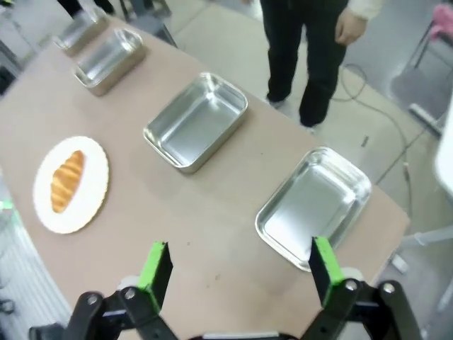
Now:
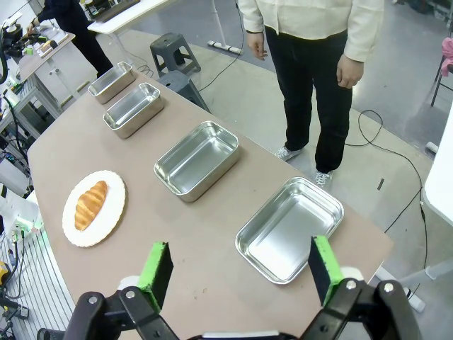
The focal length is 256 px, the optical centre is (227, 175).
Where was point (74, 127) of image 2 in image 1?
[39, 86]
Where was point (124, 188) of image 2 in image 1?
[106, 157]
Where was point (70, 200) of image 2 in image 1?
[41, 177]
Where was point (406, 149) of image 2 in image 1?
[390, 107]
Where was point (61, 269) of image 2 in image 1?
[41, 260]
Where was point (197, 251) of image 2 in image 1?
[204, 232]
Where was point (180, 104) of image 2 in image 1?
[165, 52]
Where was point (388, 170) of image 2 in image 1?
[373, 128]
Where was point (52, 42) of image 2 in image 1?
out of view
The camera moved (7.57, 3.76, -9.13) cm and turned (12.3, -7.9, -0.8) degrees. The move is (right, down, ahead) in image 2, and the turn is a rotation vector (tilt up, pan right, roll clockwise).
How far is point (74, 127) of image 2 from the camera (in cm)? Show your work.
In image 1: (39, 86)
Lens distortion: too large to triangulate
Depth ≈ 85.5 cm
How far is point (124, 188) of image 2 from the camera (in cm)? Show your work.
In image 1: (106, 157)
Lens distortion: too large to triangulate
Depth ≈ 61.8 cm
